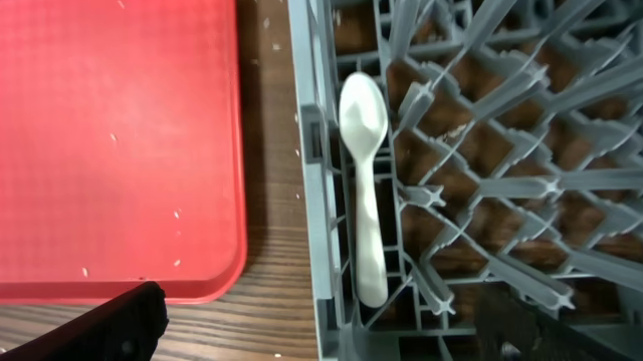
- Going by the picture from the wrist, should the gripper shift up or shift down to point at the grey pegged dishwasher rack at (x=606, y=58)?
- up
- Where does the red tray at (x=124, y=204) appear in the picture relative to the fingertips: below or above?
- above
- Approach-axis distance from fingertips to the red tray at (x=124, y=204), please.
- 177 millimeters
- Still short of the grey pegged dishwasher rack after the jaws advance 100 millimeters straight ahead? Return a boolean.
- true
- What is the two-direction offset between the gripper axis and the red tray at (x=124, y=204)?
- left: 172 millimeters, down: 66 millimeters
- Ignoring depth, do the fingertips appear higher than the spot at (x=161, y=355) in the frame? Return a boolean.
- true
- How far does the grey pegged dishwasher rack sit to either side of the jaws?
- right: 178 millimeters
